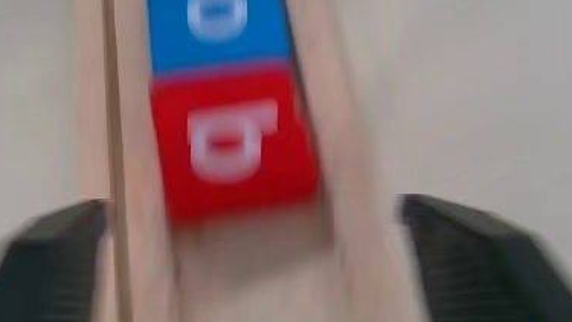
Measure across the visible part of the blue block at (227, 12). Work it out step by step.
True span: about 3.1 cm
Opposite edges: (150, 21), (282, 7)
Span in the image = sqrt((282 - 150)^2 + (21 - 7)^2) = 133 px
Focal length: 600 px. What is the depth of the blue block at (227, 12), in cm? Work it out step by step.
Distance = focal length * true span / span in the image = 600 * 3.1 / 133 = 14.0 cm
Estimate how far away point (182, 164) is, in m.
0.129
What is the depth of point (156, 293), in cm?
11.7
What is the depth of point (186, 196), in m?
0.119
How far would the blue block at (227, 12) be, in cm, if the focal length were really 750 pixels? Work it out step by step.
Distance = focal length * true span / span in the image = 750 * 3.1 / 133 = 17.5 cm
